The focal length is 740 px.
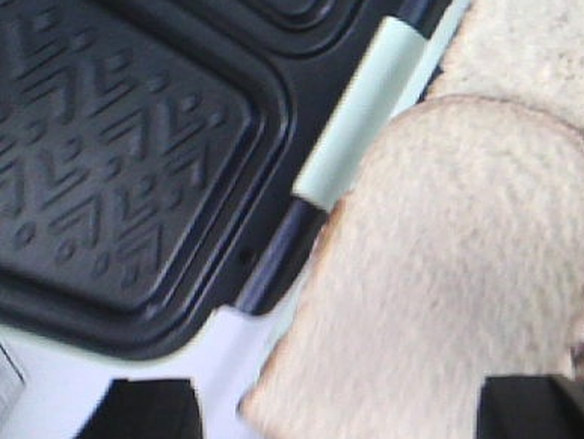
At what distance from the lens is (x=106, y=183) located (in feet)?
0.838

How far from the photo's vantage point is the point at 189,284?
0.919 ft

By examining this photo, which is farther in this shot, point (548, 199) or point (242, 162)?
point (242, 162)

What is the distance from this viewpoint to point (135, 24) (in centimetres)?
24.6

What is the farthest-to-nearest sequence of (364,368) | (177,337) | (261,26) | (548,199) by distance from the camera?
(177,337) → (261,26) → (364,368) → (548,199)

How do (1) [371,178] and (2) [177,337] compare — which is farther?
(2) [177,337]

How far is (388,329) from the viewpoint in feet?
0.754

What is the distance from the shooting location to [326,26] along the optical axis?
0.900 feet

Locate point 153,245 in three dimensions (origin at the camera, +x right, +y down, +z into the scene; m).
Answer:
(-0.050, 0.009, 0.269)

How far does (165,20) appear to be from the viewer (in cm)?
24.9

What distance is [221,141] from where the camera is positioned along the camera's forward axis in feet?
0.884

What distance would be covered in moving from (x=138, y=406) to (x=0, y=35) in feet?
0.535

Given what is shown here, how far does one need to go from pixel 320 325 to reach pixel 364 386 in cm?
2.6

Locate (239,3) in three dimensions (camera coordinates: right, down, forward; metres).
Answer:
(-0.018, -0.074, 0.258)

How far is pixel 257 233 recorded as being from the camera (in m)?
0.286

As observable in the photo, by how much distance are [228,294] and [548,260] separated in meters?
0.132

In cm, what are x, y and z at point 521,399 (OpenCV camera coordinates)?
(3.3, 2.6, 10.6)

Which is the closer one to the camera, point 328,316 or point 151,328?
point 328,316

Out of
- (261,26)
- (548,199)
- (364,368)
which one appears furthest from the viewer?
(261,26)

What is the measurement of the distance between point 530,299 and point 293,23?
132 millimetres

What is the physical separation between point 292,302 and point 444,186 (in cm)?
9.8

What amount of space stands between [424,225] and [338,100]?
0.264ft

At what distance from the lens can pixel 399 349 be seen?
0.743ft
